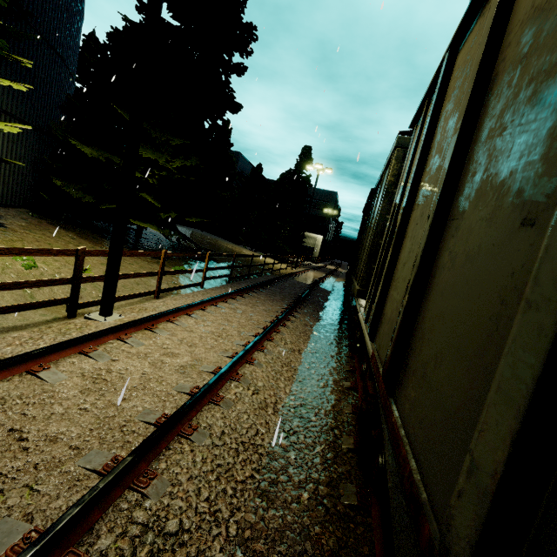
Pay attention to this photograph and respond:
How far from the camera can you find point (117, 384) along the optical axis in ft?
11.7

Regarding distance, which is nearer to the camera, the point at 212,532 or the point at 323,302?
the point at 212,532

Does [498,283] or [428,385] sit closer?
[498,283]

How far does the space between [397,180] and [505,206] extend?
519cm

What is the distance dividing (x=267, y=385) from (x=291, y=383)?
0.54m

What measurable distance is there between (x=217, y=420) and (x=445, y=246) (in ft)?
10.1

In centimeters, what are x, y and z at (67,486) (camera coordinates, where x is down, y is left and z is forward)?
(163, 166, 219)

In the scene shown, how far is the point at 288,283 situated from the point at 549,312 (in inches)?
629

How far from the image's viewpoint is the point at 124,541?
1.91m

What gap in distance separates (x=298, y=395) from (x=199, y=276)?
7.91m

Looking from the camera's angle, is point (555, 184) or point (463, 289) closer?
point (555, 184)

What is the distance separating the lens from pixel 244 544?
216 centimetres

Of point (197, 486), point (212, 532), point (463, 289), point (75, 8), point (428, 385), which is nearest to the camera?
point (463, 289)

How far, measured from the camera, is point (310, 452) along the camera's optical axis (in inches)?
126

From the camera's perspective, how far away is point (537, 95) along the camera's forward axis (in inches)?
39.2

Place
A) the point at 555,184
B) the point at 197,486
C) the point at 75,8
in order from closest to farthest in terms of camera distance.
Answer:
the point at 555,184
the point at 197,486
the point at 75,8

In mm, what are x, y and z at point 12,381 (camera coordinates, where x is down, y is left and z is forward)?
(1173, 3024, 3168)

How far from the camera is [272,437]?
135 inches

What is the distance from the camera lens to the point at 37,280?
187 inches

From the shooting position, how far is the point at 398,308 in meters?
2.21

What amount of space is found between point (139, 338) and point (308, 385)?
10.2 feet

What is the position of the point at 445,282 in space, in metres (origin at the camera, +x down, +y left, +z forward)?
(0.02, -0.83, 1.39)

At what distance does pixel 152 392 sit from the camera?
359cm
